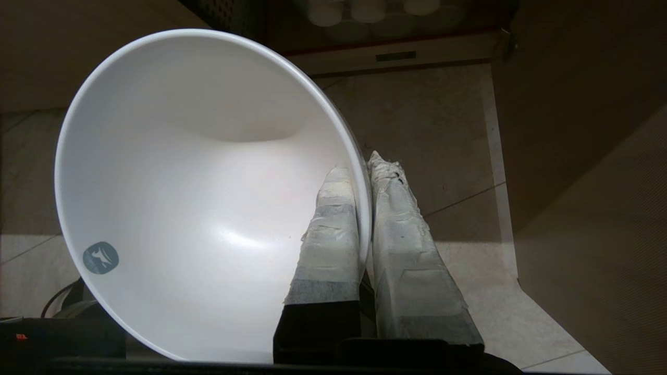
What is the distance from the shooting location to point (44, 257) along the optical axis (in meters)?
0.905

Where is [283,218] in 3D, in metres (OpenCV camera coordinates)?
(-0.025, 0.015, 0.161)

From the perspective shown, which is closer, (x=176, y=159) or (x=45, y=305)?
(x=176, y=159)

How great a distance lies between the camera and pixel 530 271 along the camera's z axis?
0.526 meters

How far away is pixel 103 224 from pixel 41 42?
0.472m

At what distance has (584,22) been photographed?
0.291 m

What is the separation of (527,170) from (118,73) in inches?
20.12

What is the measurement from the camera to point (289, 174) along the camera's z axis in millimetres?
156

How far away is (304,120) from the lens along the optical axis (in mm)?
140

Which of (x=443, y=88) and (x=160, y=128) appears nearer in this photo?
(x=160, y=128)

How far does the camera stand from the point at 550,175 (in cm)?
40.2

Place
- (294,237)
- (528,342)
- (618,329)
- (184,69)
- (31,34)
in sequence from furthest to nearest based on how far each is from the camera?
(528,342) > (31,34) > (618,329) > (294,237) > (184,69)

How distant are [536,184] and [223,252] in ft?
1.442

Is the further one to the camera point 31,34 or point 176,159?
point 31,34

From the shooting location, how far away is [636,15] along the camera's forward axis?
0.230 m

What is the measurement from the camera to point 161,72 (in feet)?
0.393

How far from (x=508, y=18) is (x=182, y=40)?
514mm

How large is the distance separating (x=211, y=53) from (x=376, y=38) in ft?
1.710

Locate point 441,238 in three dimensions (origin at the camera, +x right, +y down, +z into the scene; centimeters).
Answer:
(21.3, 10.2, 67.0)

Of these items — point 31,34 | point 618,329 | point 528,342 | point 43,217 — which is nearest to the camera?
point 618,329

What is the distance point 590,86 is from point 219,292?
0.342 metres

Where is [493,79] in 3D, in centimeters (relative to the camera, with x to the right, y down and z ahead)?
(27.9, -18.9, 58.9)

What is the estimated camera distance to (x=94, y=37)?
0.428 metres
